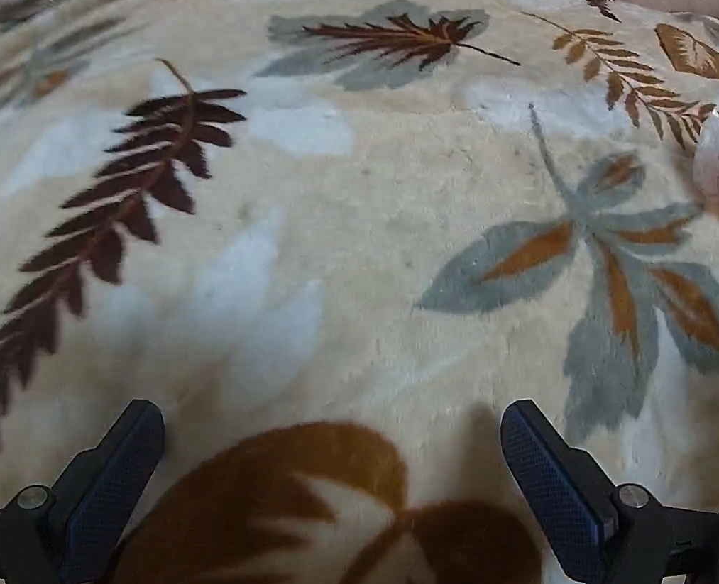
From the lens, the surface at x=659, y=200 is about 17.4 cm away.
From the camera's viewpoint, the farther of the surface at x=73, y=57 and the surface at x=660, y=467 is the surface at x=73, y=57.
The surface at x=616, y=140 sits 19.2 cm from the camera.
